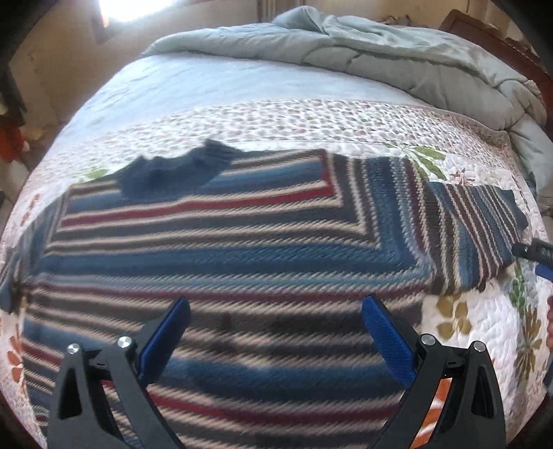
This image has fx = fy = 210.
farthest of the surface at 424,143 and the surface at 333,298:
The surface at 424,143.
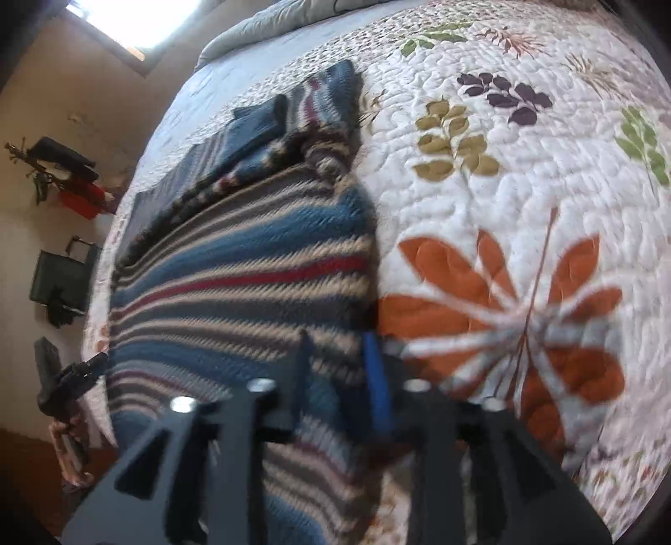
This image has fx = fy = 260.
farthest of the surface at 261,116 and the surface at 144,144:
The surface at 144,144.
